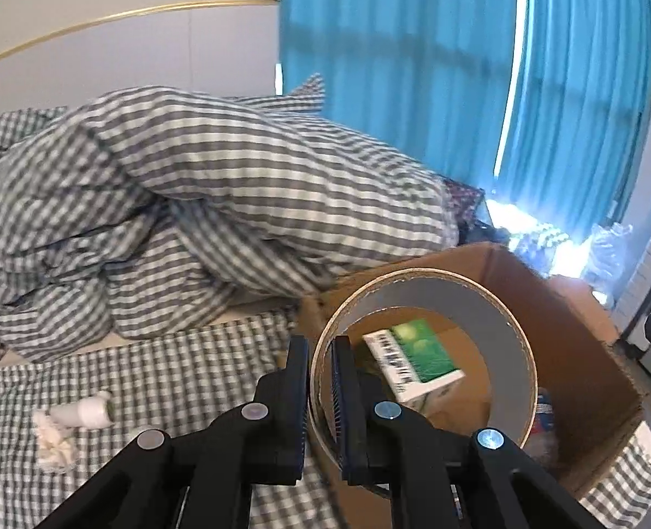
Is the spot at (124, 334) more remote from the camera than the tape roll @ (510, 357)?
yes
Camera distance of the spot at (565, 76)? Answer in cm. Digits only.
142.7
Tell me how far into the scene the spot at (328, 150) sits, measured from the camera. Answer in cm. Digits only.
35.1
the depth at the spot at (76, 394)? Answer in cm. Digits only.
35.7
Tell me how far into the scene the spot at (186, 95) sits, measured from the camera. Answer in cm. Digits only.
31.2
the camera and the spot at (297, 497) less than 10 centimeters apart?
no
